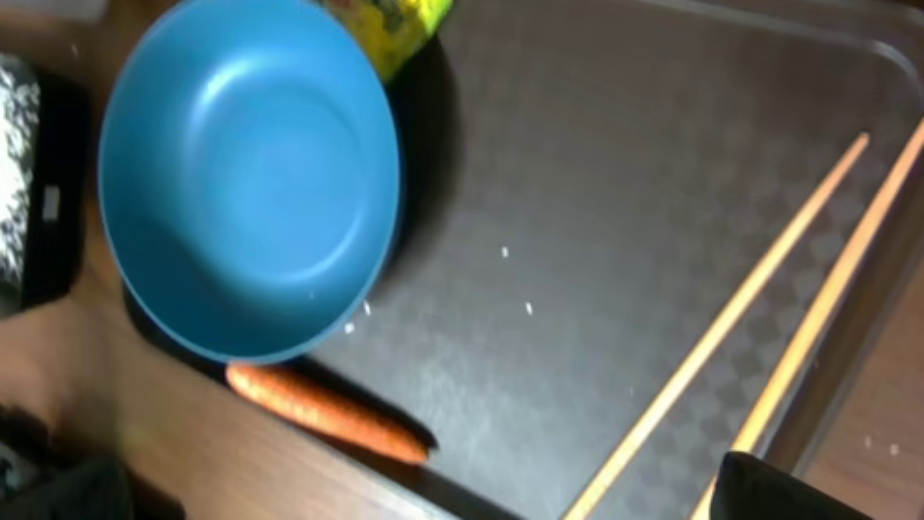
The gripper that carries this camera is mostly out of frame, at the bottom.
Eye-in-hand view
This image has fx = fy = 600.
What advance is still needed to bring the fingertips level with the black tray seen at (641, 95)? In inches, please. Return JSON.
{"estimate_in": 9.1}
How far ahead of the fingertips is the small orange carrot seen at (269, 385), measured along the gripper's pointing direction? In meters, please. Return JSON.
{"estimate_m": 0.231}
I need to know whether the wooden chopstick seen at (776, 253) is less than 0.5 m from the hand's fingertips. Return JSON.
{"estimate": true}
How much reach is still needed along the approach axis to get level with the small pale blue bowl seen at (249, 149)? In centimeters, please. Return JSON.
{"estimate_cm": 30.3}
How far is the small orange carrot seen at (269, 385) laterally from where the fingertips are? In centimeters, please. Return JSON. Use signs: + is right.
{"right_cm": -8.3}
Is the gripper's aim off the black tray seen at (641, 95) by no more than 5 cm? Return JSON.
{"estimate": false}
